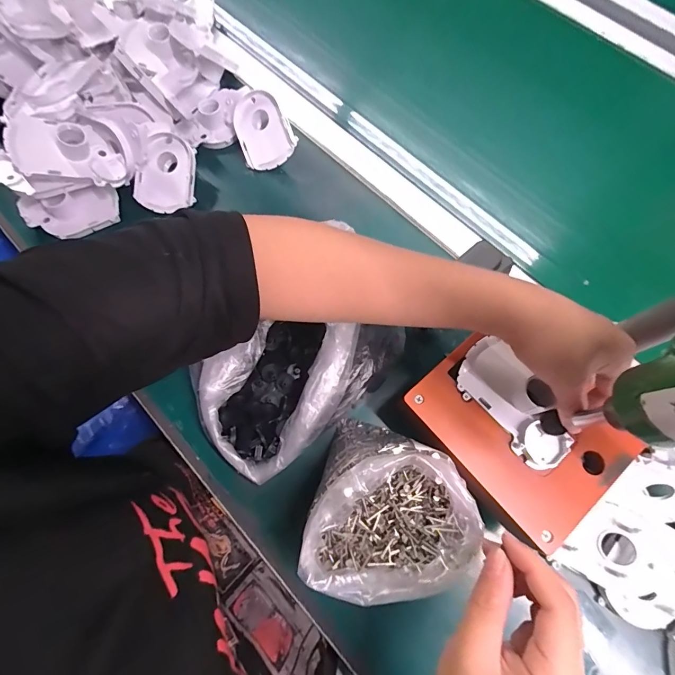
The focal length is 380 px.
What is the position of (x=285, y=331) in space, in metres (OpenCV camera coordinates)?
(-0.051, -0.005, 0.370)

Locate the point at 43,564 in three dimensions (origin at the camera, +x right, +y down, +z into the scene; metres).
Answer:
(-0.133, 0.102, 0.170)

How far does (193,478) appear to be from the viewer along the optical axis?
35.1cm

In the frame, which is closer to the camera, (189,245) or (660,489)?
(189,245)

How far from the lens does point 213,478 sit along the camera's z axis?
1.166 ft

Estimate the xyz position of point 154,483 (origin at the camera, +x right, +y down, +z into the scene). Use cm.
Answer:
(-11.2, 9.0, 23.2)

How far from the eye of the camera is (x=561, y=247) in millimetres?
1089

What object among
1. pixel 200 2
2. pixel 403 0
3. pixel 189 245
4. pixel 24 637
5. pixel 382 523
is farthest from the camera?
pixel 403 0

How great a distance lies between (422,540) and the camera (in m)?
0.26

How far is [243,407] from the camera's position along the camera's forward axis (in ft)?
1.16

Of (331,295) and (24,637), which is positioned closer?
(24,637)

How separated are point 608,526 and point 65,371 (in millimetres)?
410

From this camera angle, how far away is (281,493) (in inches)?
14.08

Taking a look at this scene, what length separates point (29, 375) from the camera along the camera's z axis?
171mm

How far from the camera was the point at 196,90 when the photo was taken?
1.559ft

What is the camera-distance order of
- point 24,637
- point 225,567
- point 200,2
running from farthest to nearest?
1. point 200,2
2. point 225,567
3. point 24,637

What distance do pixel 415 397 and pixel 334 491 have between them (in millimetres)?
98

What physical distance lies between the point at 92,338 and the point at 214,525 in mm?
218

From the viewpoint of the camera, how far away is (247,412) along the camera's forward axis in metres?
0.35

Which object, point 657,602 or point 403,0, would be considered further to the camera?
point 403,0

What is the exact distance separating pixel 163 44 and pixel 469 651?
2.042 ft

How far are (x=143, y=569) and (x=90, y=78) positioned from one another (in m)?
0.49

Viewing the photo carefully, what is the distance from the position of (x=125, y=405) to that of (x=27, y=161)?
0.31 m
